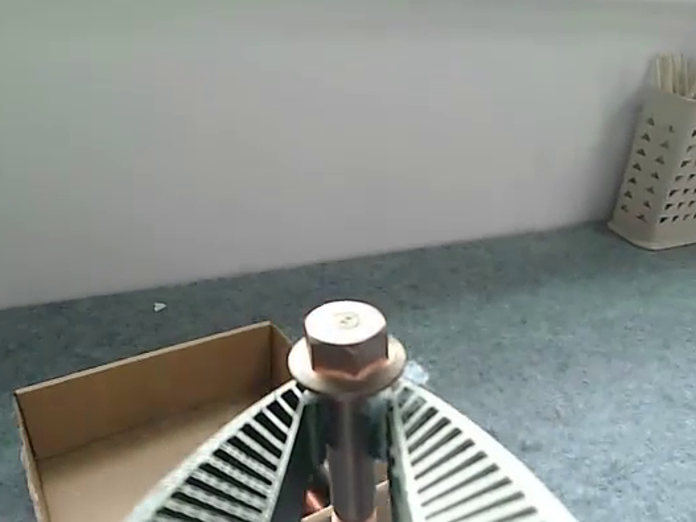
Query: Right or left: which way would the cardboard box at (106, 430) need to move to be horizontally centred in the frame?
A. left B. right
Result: B
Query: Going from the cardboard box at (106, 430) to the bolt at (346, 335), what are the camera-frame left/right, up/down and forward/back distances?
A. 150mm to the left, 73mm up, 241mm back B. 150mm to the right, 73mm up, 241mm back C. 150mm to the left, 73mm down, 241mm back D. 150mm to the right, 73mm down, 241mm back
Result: B
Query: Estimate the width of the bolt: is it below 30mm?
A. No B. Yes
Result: B
